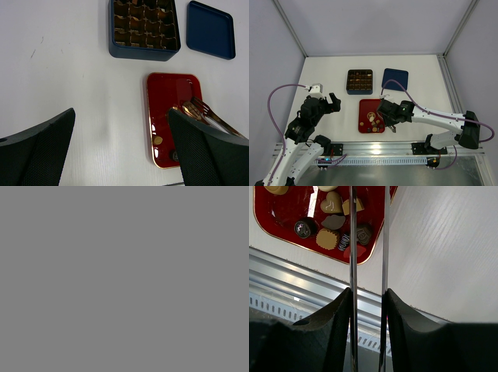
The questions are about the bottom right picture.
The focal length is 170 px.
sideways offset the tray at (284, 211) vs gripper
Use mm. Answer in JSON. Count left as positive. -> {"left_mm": 119}
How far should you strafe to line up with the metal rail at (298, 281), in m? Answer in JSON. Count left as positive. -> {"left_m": 0.124}
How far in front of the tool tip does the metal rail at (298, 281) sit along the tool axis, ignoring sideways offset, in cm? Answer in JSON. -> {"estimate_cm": 9.0}
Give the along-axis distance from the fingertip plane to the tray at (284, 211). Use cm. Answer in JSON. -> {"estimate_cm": 13.2}
